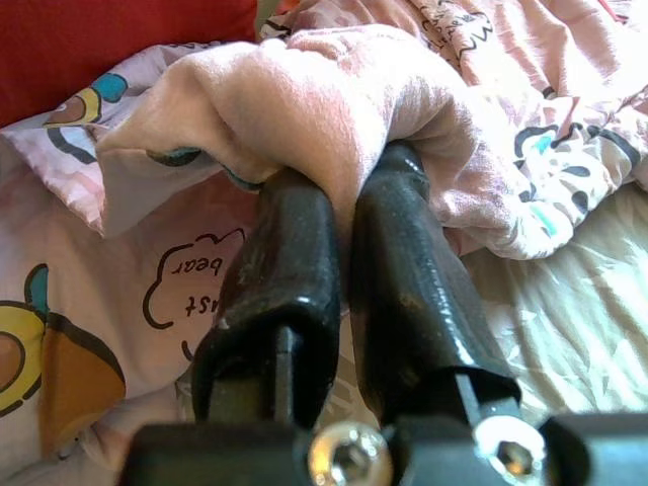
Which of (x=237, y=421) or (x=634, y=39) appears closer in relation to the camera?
(x=237, y=421)

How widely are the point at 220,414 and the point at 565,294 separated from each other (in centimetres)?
39.3

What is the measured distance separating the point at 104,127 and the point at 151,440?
0.34 metres

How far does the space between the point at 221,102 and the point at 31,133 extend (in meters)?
0.30

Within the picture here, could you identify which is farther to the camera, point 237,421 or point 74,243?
point 74,243

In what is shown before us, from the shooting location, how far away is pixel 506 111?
0.41 m

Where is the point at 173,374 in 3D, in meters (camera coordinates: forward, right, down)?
(0.286, -0.104, 0.095)

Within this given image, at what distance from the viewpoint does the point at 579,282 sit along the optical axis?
0.38m

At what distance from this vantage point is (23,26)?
337 mm

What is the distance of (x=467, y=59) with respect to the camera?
504 mm

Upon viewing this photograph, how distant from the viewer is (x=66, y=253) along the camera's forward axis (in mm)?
285

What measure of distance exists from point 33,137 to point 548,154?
449mm

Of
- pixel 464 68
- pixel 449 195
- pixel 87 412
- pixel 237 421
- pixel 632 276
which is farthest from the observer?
pixel 464 68

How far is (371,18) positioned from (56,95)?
42.0 cm

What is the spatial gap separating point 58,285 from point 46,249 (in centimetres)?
2.8

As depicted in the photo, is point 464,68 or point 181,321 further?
point 464,68

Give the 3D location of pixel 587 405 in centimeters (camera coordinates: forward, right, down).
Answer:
(32.4, 21.8, 13.4)

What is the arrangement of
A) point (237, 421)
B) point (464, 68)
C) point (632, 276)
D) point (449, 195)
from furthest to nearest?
point (464, 68)
point (632, 276)
point (449, 195)
point (237, 421)

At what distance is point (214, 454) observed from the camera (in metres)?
0.05

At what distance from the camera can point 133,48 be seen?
1.527 ft

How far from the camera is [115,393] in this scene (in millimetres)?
274

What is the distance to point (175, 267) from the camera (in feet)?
1.01

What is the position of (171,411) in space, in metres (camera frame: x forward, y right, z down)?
(0.306, -0.112, 0.130)
